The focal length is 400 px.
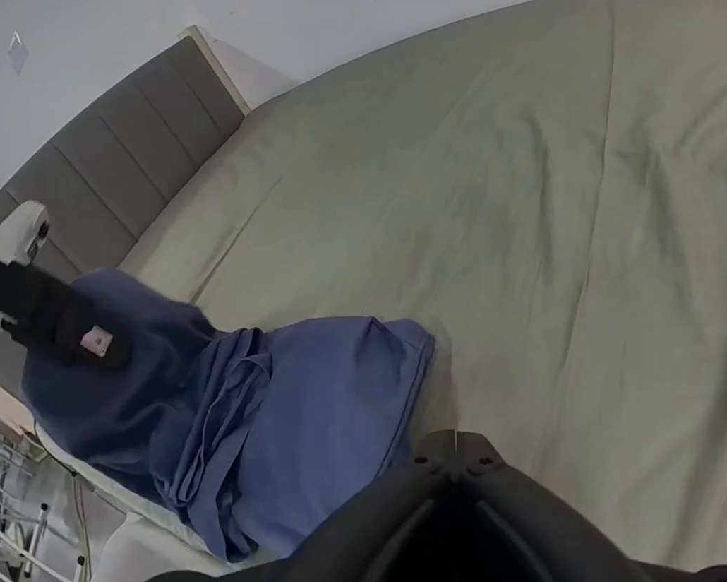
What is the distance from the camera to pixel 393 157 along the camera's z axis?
49.1 centimetres

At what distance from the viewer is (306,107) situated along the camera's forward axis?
36.01 inches

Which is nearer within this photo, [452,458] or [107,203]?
[452,458]

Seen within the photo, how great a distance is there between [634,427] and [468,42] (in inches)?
31.90

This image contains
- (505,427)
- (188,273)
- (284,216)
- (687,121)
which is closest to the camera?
(505,427)

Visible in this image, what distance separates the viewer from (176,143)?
1.072m

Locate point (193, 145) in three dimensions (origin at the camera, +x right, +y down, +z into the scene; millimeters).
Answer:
(-534, -425, 1126)

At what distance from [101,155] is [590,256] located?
43.12 inches

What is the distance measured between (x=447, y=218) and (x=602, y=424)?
0.230 metres

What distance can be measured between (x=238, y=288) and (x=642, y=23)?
2.419 feet

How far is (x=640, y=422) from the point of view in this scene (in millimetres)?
168

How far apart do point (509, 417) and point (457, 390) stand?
0.040 metres

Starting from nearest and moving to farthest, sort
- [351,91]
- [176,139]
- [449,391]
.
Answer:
[449,391], [351,91], [176,139]

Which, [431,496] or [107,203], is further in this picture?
[107,203]

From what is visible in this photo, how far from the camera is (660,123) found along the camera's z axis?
28.9 centimetres

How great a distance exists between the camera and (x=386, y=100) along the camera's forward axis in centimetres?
66.3

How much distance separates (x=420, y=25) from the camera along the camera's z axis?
3.185 feet

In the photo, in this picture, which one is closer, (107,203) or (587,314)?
(587,314)

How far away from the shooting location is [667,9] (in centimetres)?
45.2

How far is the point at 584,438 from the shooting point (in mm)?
182

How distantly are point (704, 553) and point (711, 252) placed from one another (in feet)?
0.621

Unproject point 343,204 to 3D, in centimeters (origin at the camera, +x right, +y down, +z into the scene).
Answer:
(-2.6, -10.2, 47.5)

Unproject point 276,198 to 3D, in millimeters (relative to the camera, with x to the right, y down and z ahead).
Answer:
(-135, -136, 596)
